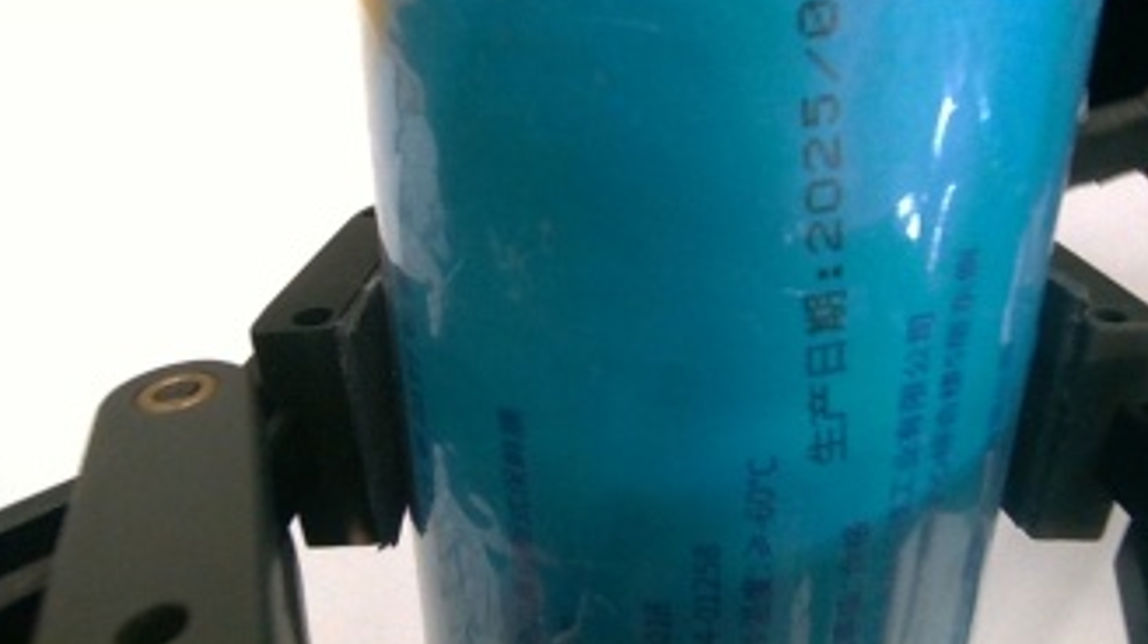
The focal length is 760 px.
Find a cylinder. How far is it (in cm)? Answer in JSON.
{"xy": [719, 316], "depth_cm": 6.2}
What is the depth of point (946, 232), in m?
0.063
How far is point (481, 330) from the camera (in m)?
0.068
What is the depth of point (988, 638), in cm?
31.3
